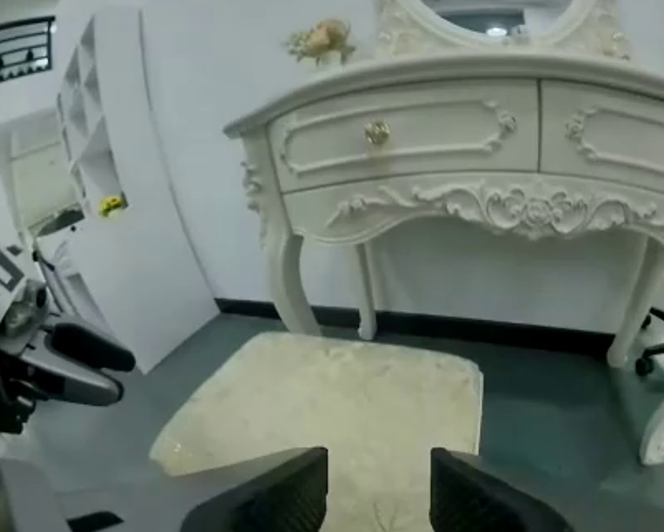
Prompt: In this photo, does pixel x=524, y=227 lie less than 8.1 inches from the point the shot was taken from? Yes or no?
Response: no

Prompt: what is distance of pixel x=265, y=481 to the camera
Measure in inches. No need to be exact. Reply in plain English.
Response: 2 inches.

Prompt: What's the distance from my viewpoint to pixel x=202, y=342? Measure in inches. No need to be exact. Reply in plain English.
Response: That's 53 inches.

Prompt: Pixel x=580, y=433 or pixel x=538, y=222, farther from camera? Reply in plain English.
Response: Pixel x=580, y=433 is more distant.

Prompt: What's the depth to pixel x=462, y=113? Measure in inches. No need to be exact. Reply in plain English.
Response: Its depth is about 11 inches.

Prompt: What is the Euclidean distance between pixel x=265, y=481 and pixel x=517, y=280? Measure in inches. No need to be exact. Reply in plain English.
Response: Somewhere around 34 inches.

